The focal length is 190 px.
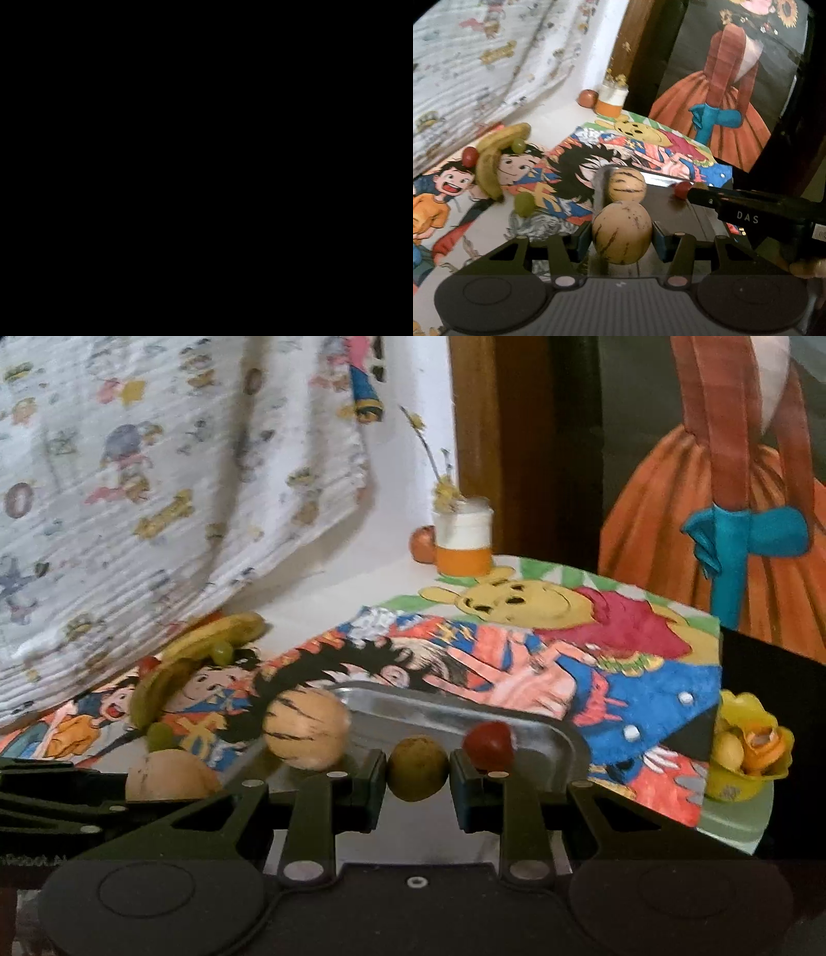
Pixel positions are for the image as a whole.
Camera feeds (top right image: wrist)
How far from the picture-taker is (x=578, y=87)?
0.58 m

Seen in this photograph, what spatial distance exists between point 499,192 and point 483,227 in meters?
0.04

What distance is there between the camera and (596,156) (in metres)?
0.35

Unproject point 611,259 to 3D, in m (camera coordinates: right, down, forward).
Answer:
(-0.007, 0.059, 0.133)

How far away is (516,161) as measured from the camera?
0.27 m

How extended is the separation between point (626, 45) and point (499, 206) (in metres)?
0.41

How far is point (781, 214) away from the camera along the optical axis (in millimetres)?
108

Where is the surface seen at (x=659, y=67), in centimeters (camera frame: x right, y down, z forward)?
(16.3, -47.8, 70.9)

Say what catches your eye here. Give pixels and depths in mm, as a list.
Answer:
- metal tray (661, 178): 330 mm
- red grape (470, 158): 211 mm
- cartoon-printed mat (568, 160): 311 mm
- green grape (518, 145): 275 mm

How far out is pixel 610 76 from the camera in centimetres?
52.7

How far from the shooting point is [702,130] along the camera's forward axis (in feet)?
2.64

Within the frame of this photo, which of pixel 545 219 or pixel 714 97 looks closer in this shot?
pixel 545 219

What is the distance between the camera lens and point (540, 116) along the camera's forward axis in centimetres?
42.8

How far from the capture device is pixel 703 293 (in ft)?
0.16

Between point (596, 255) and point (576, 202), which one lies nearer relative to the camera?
point (596, 255)

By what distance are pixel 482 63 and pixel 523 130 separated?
14.4 cm

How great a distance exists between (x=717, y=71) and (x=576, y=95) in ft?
1.94

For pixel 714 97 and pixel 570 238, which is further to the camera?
pixel 714 97
